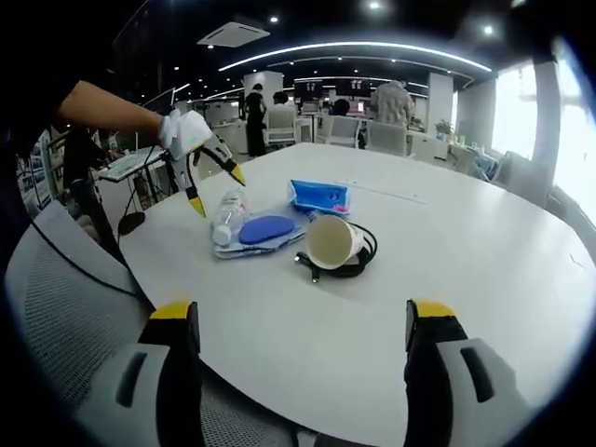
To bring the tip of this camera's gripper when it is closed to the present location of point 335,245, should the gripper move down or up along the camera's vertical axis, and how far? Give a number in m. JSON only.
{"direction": "up", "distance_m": 0.022}

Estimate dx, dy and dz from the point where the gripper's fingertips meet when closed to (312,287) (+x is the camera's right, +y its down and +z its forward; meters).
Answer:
(0.005, 0.041, 0.141)

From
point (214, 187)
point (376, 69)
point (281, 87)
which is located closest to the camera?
point (214, 187)

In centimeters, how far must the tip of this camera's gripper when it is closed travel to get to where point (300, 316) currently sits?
12.1

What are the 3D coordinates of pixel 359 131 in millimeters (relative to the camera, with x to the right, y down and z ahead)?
(818, -1227, 2459)

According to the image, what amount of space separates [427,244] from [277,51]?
5.106m

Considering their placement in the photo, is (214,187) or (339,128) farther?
(339,128)

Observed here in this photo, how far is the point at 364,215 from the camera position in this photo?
439 mm

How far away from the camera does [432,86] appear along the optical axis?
136.79 inches

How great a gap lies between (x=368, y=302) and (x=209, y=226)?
0.353 meters

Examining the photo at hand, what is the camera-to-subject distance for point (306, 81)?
10.053 feet

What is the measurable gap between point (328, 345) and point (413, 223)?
339 millimetres

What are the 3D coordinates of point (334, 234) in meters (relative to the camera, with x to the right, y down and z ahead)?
(0.044, 0.019, 0.255)

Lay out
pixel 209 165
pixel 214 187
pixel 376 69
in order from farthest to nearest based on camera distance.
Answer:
1. pixel 376 69
2. pixel 209 165
3. pixel 214 187

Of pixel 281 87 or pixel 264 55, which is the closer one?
pixel 264 55

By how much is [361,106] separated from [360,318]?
3386 millimetres

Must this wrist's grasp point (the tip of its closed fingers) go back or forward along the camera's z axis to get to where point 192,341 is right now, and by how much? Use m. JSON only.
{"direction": "back", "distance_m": 0.062}

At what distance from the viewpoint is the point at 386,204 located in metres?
0.485

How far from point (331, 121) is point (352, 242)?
8.516 ft

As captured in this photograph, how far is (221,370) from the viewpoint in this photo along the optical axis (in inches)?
6.16

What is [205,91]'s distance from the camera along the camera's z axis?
14.658ft

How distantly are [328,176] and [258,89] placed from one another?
11.486ft

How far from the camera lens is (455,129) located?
364.1 cm

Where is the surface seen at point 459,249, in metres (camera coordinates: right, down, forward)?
(0.335, 0.062, 0.313)

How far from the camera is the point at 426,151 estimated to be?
2.456m

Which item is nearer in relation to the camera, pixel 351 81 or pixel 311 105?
pixel 351 81

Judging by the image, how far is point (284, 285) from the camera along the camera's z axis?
27.3 centimetres
